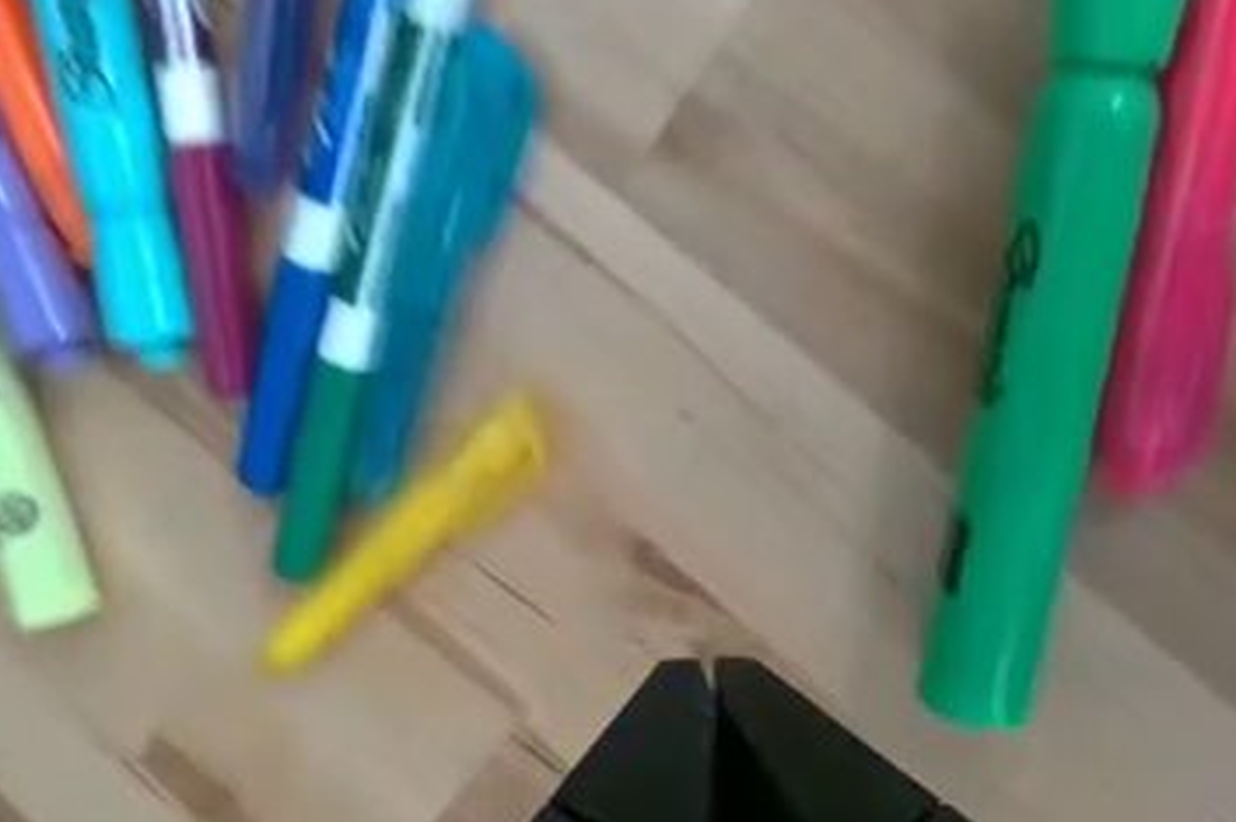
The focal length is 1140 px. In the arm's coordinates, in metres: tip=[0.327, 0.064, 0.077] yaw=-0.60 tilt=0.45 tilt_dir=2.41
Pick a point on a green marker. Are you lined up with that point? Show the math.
Green marker: at (1034, 404)
Where the gripper would land: (902, 482)
Error right in the image ~ 0.021 m
Error up in the image ~ 0.018 m
Image right, in the arm's axes = (cos(yaw), sin(yaw)) = (cos(-0.60), sin(-0.60)) = (0.825, -0.565)
Image up, in the arm's axes = (-sin(yaw), cos(yaw)) = (0.565, 0.825)
Move = error right * image right + error up * image up = 0.021 * (0.825, -0.565) + 0.018 * (0.565, 0.825) = (0.027, 0.003) m
New position = tip + move = (0.327, 0.064) + (0.027, 0.003) = (0.354, 0.067) m
Distance to move = sqrt(0.027**2 + 0.003**2) = 0.027 m
Lined up (within 0.02 m)? 0.027 >= 0.02, so no
